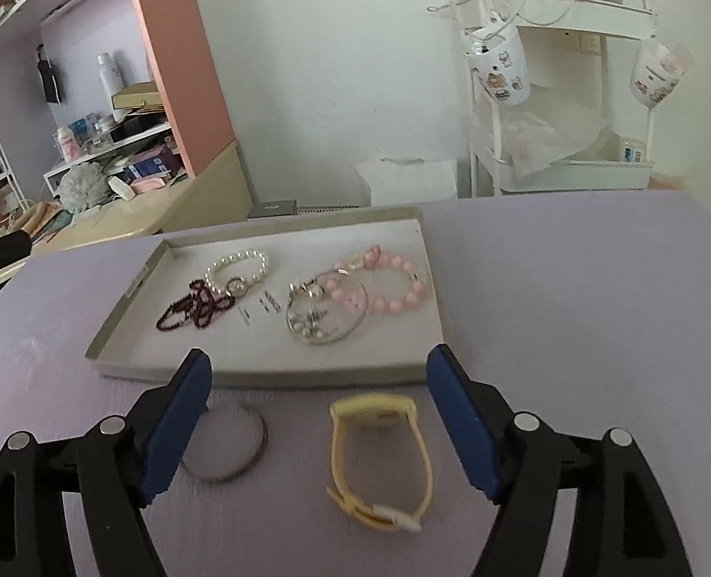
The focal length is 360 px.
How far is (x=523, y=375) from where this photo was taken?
0.221m

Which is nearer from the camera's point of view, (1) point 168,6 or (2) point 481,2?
(2) point 481,2

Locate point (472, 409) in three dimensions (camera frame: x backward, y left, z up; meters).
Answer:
(-0.083, -0.030, -0.030)

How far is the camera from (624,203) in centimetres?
34.7

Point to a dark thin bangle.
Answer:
(250,448)

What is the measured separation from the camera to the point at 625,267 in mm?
272

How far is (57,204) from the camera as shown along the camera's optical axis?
66.5 cm

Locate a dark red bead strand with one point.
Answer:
(190, 309)

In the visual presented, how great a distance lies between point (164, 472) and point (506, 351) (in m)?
0.229

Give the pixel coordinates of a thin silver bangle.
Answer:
[361, 314]

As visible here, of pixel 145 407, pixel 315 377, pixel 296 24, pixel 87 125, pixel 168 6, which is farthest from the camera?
pixel 87 125

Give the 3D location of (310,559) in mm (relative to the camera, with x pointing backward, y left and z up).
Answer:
(-152, 19, -148)

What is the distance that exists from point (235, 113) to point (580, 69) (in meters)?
0.895

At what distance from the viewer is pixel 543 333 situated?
0.243m

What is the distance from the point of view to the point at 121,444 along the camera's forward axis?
6.2cm

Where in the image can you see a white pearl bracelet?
(235, 267)

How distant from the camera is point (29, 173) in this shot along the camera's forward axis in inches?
26.15

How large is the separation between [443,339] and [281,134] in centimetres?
75.7

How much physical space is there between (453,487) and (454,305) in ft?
0.476

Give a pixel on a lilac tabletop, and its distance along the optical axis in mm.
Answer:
(580,300), 258 mm

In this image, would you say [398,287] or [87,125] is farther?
[87,125]

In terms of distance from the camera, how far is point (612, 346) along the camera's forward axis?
0.219 m

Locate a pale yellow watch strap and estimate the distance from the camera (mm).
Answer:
[380, 462], 194 mm
